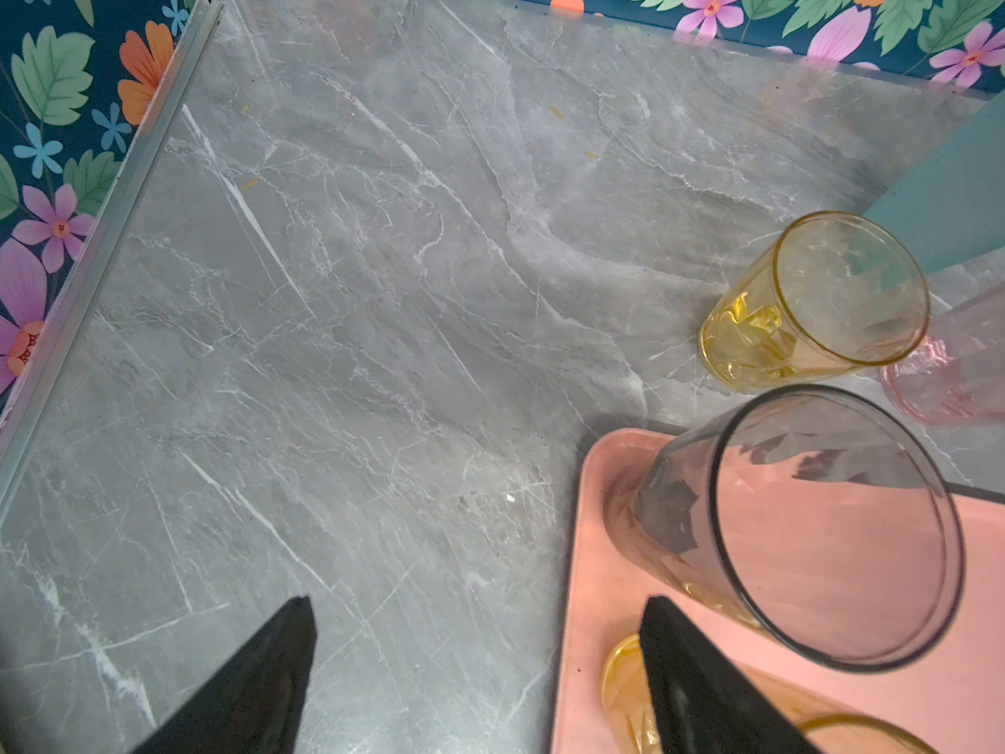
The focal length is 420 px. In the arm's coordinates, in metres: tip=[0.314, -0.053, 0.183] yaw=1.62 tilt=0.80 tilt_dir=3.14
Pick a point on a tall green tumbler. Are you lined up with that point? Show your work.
Tall green tumbler: at (986, 168)
Spot straight below the gripper: (462, 571)
Error right in the image ≈ 0.296 m
Error up in the image ≈ 0.204 m
Image right, in the arm's axes = (cos(yaw), sin(yaw)) = (cos(1.62), sin(1.62)) = (-0.049, 0.999)
Image up, in the arm's axes = (-sin(yaw), cos(yaw)) = (-0.999, -0.049)
Move = error right * image right + error up * image up = 0.296 * (-0.049, 0.999) + 0.204 * (-0.999, -0.049) = (-0.218, 0.286) m
Goal = tip + move = (0.314, -0.053) + (-0.218, 0.286) = (0.096, 0.233) m
Length of the move = sqrt((-0.218)^2 + 0.286^2) = 0.360 m
Lined up (within 0.02 m)? 0.360 >= 0.02, so no
